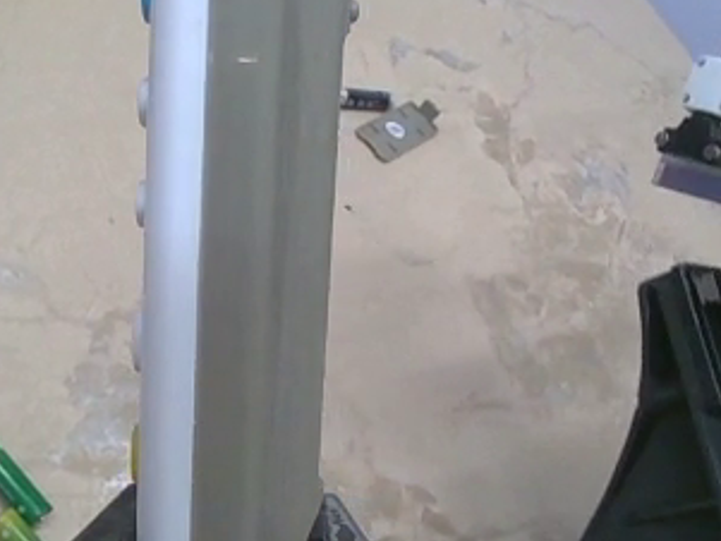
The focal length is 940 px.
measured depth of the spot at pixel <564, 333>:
49 cm
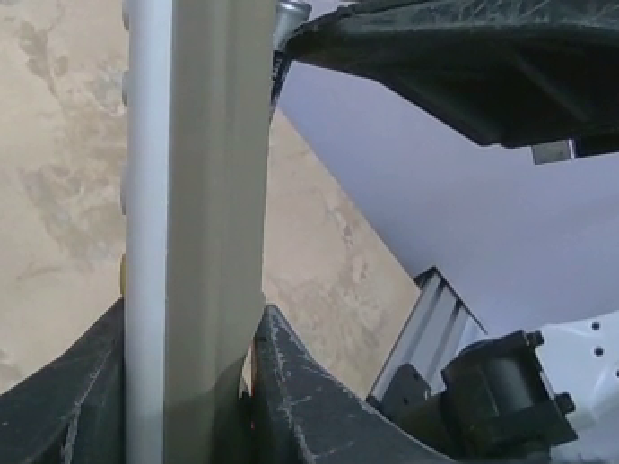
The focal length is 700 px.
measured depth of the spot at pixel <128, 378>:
10 cm
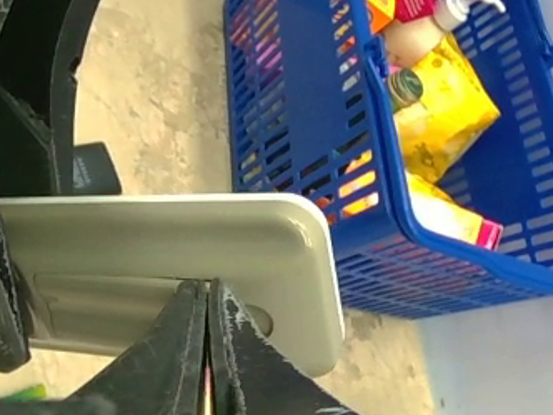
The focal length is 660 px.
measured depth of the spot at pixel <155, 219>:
16 cm
